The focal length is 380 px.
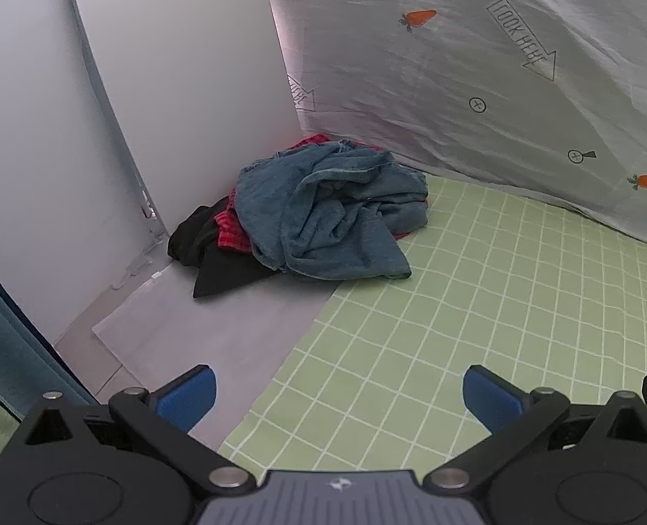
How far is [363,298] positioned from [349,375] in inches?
4.35

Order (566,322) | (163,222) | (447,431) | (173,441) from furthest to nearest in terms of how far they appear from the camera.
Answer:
(163,222) > (566,322) > (447,431) > (173,441)

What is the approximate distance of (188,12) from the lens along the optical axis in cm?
50.1

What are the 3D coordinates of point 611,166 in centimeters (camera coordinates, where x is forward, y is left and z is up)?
(50.2, -49.1, 17.3)

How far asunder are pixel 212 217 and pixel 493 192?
0.472 meters

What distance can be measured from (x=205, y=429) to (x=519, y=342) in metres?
0.367

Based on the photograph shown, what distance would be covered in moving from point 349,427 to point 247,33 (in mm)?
649

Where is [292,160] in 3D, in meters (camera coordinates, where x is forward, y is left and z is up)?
(0.603, 0.051, 0.166)

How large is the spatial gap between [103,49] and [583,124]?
741 millimetres

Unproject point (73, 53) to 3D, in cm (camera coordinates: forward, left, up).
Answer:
(39.3, 35.8, 30.1)

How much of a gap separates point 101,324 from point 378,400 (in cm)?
39.9

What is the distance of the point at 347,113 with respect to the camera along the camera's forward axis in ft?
2.321

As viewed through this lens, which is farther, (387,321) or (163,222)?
(163,222)

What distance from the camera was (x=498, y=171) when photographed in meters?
0.627

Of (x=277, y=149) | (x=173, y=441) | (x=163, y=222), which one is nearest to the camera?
(x=173, y=441)

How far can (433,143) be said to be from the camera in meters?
0.660

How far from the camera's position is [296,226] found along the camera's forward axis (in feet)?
1.672

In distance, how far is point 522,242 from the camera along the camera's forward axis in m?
0.520

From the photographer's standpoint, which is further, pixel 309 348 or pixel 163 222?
pixel 163 222

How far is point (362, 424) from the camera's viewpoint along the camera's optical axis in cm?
34.9

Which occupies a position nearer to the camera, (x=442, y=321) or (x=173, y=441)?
(x=173, y=441)

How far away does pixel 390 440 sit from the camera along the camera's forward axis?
1.092 ft

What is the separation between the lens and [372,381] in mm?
383
